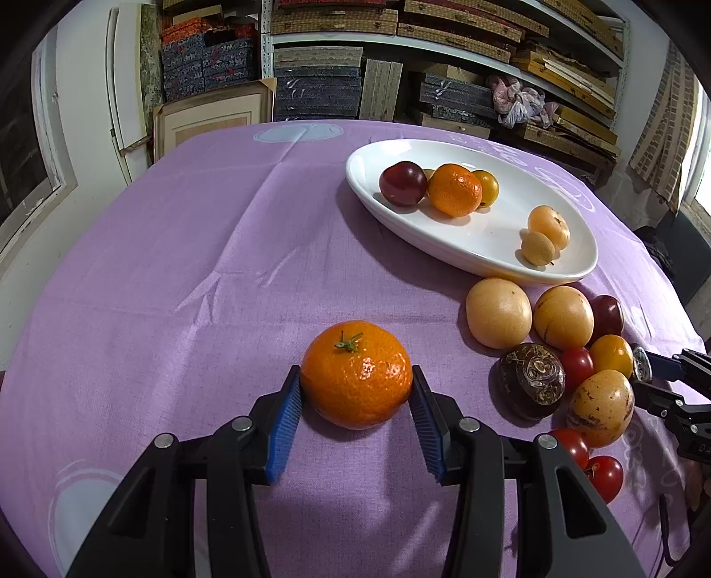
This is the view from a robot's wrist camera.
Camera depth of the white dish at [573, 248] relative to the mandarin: farther.
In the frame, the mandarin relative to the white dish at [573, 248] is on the left.
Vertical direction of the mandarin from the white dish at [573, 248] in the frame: down
